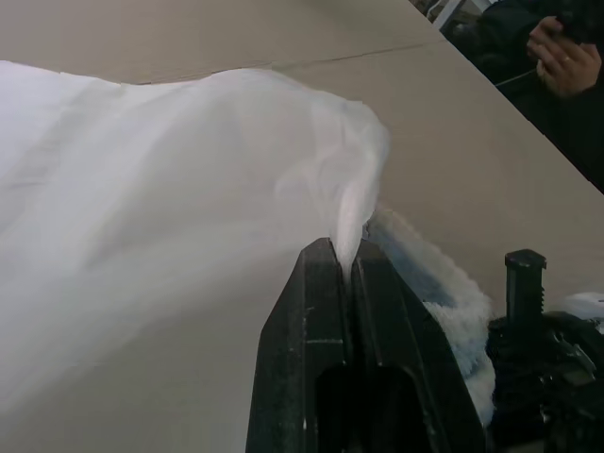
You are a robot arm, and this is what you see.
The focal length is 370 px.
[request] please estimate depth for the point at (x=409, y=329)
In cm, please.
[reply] The camera is 6.3 cm from the point at (x=409, y=329).
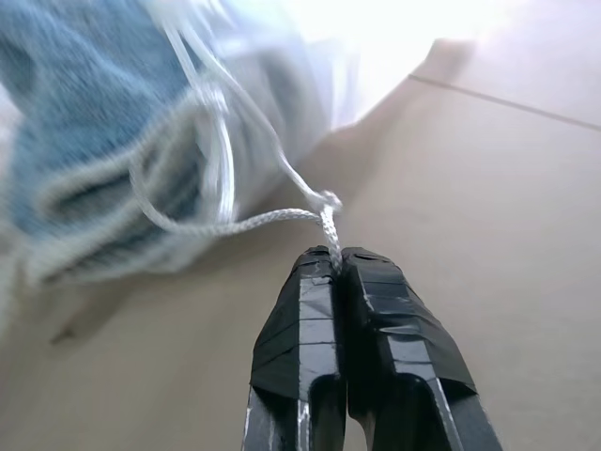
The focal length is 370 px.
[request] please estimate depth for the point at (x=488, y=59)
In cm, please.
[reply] The camera is 21.6 cm from the point at (x=488, y=59).
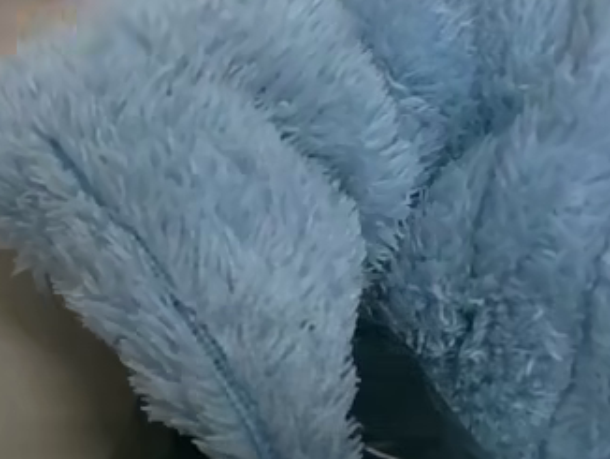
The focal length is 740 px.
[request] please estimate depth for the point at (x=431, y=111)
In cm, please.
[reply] The camera is 8.5 cm from the point at (x=431, y=111).
